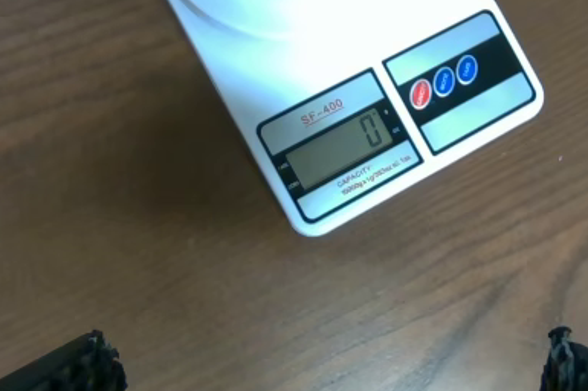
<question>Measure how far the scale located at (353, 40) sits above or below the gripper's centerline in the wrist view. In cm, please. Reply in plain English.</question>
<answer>Move 3.1 centimeters up.</answer>
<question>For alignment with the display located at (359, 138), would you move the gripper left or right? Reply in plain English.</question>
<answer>Hmm, right.</answer>
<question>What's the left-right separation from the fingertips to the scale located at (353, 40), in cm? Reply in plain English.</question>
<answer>For the scale located at (353, 40): 1.0 centimeters right.</answer>
